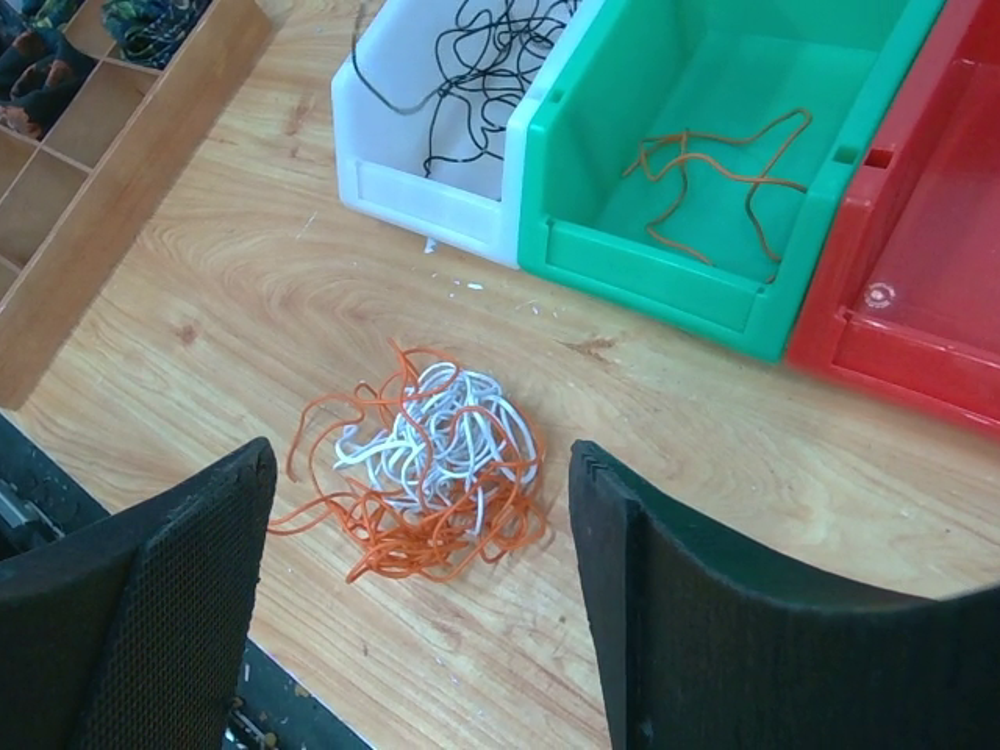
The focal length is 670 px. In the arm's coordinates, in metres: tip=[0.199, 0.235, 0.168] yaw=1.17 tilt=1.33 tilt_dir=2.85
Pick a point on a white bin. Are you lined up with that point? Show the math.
White bin: pixel (458, 207)
Going straight down, the gripper lands at: (584, 566)
Error right in the picture ≈ -0.037 m
Error up in the picture ≈ 0.164 m
Picture right, in the arm's axes = (cos(yaw), sin(yaw)) = (cos(1.17), sin(1.17)) = (0.390, 0.921)
Picture up, in the arm's axes = (-sin(yaw), cos(yaw)) = (-0.921, 0.390)
Move = error right × picture right + error up × picture up = -0.037 × (0.390, 0.921) + 0.164 × (-0.921, 0.390) = (-0.165, 0.030) m
New position = tip + move = (0.199, 0.235) + (-0.165, 0.030) = (0.034, 0.265) m
Distance to move = √((-0.165)² + 0.030²) = 0.168 m
Lined up (within 0.02 m)? 0.168 ≥ 0.02, so no
